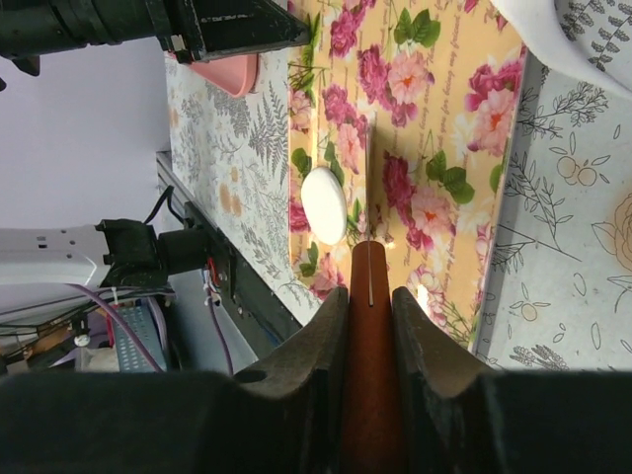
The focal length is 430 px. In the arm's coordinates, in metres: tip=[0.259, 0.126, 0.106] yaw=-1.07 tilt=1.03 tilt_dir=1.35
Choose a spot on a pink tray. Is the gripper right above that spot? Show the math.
Pink tray: at (229, 71)
Spot straight below the gripper: (537, 243)
Gap right in the picture: about -0.369 m
Gap up in the picture: about 0.113 m
Picture right, in the arm's axes = (cos(yaw), sin(yaw)) = (cos(-1.07), sin(-1.07)) = (0.480, -0.877)
Picture up, in the arm's axes = (-sin(yaw), cos(yaw)) = (0.877, 0.480)
Move = gap right * picture right + gap up * picture up = -0.369 * (0.480, -0.877) + 0.113 * (0.877, 0.480) = (-0.078, 0.378) m
Goal = tip + move = (0.259, 0.126) + (-0.078, 0.378) = (0.181, 0.504) m
Distance to move = sqrt((-0.078)^2 + 0.378^2) = 0.386 m
Lined up (within 0.02 m)? 0.386 >= 0.02, so no
